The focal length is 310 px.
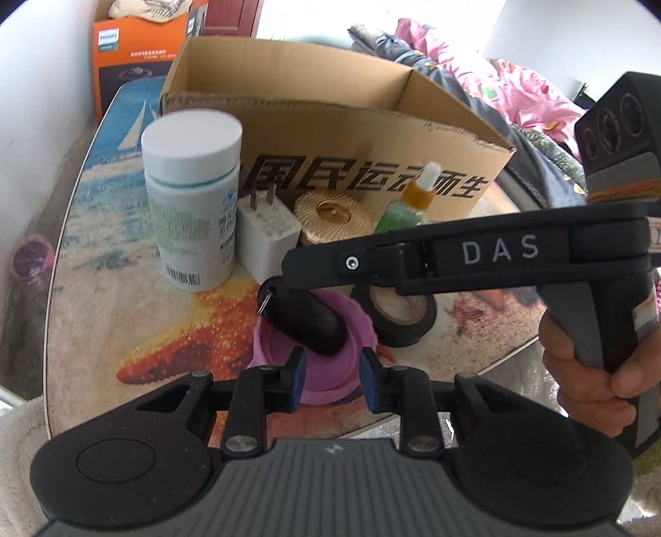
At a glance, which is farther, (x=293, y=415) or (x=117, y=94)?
(x=117, y=94)

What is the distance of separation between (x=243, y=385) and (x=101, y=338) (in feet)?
0.450

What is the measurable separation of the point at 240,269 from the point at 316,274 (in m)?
0.109

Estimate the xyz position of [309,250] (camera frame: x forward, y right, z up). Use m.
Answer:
(0.128, -0.010, 0.013)

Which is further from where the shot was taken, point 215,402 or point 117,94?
point 117,94

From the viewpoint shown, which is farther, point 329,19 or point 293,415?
point 329,19

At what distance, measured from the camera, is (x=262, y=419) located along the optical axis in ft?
0.234

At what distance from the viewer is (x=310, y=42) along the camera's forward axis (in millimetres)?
1565

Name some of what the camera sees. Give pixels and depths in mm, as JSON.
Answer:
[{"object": "cardboard box", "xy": [330, 136], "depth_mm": 189}, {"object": "pink lid", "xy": [326, 371], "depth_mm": 172}]

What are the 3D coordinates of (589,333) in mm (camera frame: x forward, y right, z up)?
(95, 108, -22)

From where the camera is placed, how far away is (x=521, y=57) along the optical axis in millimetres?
1785

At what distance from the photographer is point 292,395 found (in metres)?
0.100

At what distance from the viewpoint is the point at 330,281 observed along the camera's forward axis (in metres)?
0.123

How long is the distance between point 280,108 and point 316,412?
0.598 ft

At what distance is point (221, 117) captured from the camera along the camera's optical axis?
0.137m

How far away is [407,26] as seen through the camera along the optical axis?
0.816 m

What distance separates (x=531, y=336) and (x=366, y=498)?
29.7 centimetres

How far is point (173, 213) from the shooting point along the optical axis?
13.7 cm
